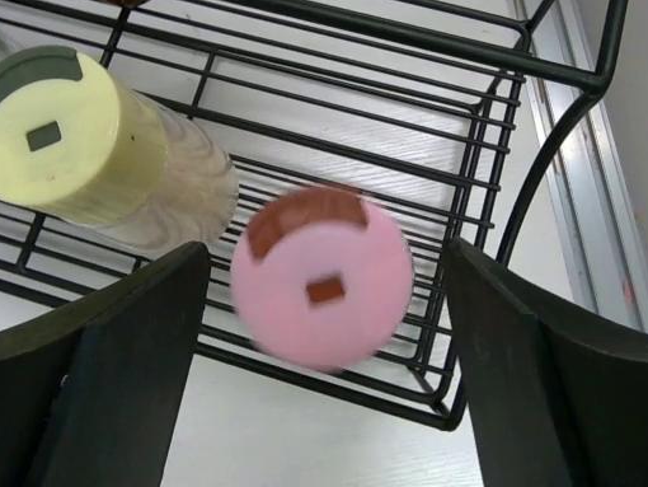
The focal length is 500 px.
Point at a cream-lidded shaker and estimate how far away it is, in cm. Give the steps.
Position in the image: (59, 140)
Endpoints: (74, 223), (126, 87)
Apparent size = sqrt((126 - 74)**2 + (223 - 87)**2) = 146 px
Real size ~ 4.4 cm
Depth = focal length * real size / apparent size = 500 * 4.4 / 146 = 15.1 cm
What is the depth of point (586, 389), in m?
0.063
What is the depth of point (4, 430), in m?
0.061
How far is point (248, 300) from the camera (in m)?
0.127
